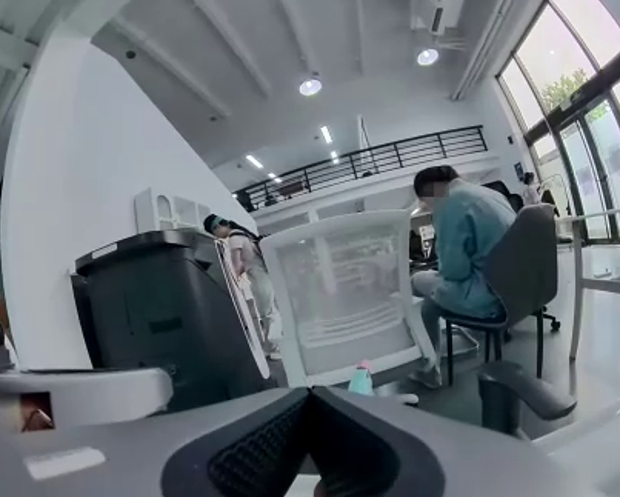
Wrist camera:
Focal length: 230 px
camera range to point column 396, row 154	506.2 cm
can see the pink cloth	No
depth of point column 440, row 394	90.6 cm
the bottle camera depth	18.7 cm
